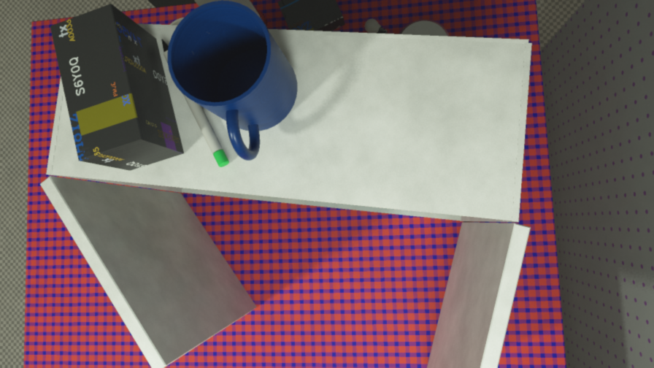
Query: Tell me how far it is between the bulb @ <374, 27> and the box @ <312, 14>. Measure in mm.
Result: 105 mm
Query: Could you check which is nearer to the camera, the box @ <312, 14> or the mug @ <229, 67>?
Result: the mug
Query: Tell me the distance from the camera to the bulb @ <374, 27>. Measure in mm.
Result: 713 mm
